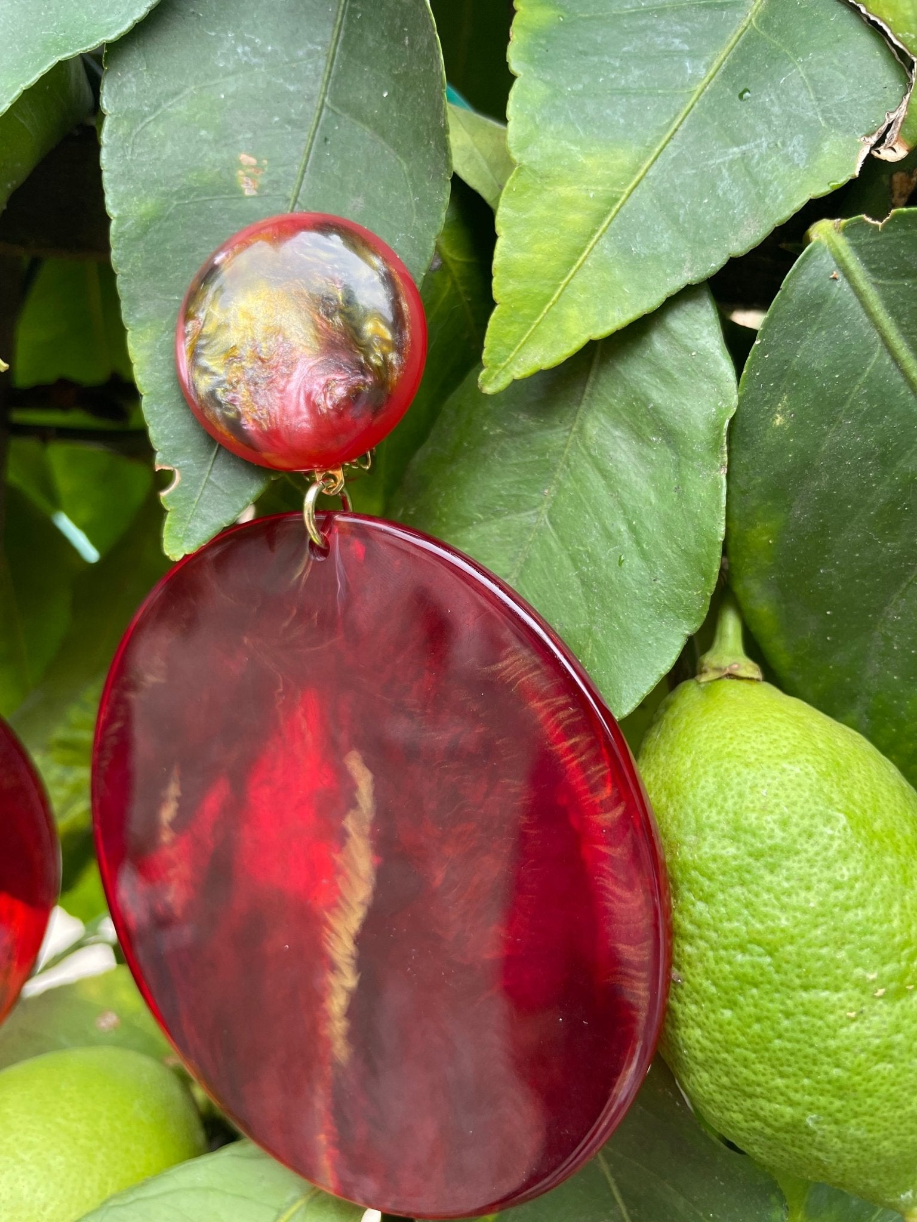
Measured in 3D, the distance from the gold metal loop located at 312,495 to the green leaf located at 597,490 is 3.2 centimeters.
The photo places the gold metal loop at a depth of 17.6 centimeters.
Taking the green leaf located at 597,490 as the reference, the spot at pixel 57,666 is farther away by 7.2 centimeters.
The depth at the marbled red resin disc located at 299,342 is 16.7 centimeters.
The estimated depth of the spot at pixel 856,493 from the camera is 18.2 centimeters.
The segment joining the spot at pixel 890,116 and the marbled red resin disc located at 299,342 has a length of 6.5 centimeters.
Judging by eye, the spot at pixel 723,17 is 17.7 centimeters from the camera.
